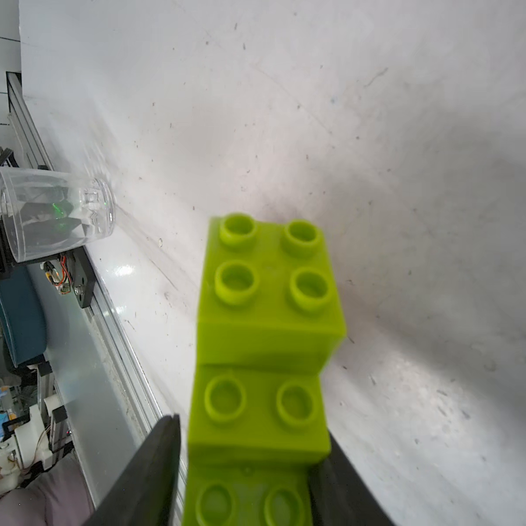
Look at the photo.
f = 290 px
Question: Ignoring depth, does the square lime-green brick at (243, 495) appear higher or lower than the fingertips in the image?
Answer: lower

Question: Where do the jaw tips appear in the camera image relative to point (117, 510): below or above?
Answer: above

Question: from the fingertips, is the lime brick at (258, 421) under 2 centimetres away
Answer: no

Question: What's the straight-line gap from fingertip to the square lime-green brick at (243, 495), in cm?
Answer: 2.6

